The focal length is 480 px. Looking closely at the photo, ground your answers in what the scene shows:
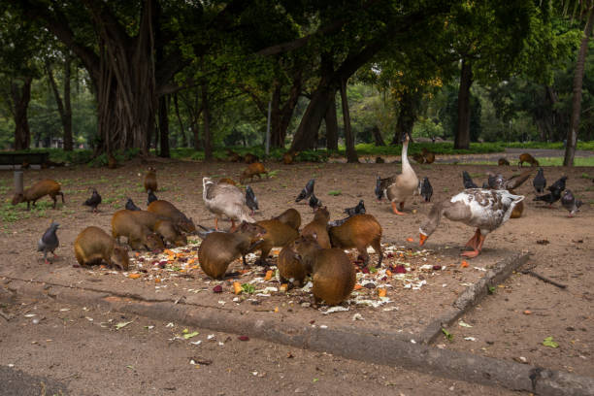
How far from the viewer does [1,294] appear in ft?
17.8

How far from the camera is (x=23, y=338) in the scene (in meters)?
4.33

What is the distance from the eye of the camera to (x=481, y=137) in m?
73.9

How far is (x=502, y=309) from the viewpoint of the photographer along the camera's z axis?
4.84 metres

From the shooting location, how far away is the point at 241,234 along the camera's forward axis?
218 inches

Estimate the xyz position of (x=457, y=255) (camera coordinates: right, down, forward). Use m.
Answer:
(2.14, 0.77, 6.45)

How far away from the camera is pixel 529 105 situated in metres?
53.4

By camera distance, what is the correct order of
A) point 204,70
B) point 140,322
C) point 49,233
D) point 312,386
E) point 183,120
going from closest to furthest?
point 312,386 < point 140,322 < point 49,233 < point 204,70 < point 183,120

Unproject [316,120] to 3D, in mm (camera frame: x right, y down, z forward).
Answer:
(874, -3388, 21219)

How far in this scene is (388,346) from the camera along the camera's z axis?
12.4 ft

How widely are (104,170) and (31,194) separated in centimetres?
786

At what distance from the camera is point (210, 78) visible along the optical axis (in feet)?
60.7

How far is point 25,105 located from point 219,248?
36.8m

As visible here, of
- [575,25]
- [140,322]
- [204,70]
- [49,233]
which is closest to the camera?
[140,322]

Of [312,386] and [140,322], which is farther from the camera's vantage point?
[140,322]

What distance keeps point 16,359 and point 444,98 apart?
152 ft

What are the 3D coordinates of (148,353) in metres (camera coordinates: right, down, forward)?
(-1.22, 1.29, 3.99)

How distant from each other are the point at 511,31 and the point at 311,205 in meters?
11.8

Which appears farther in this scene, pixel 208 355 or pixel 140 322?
pixel 140 322

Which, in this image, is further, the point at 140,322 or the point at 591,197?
the point at 591,197

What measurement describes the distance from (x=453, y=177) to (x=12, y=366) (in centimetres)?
1297

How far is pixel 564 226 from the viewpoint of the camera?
27.7ft

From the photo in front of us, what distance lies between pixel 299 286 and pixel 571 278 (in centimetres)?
325
